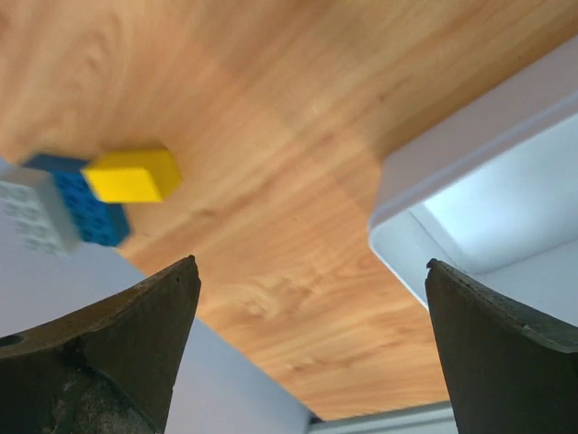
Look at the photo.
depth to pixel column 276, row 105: 22.0 centimetres
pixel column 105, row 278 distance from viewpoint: 34.8 centimetres
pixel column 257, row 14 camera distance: 19.4 centimetres
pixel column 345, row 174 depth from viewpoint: 23.3 centimetres
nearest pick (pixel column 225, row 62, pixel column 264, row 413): pixel column 225, row 62
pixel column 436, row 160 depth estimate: 17.0 centimetres
